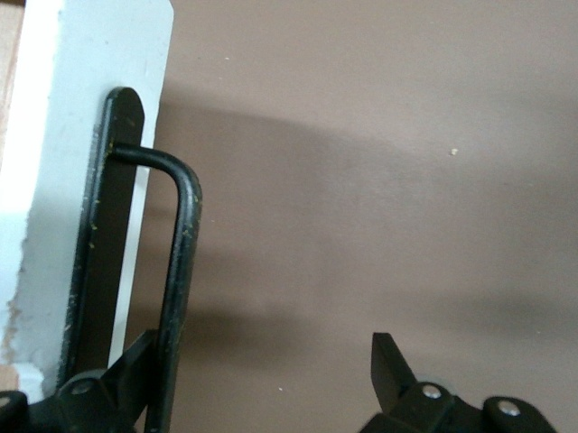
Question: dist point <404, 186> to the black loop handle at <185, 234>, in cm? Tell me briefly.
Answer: The distance is about 20.3 cm.

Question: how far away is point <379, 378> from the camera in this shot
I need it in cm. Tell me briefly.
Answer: Estimated at 13.7 cm.

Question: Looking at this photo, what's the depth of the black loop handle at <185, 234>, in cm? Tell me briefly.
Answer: It's about 12.8 cm away.

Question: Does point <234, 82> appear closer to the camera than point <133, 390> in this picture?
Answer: No

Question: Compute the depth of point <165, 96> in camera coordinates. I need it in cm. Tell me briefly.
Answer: It's roughly 27.7 cm from the lens.

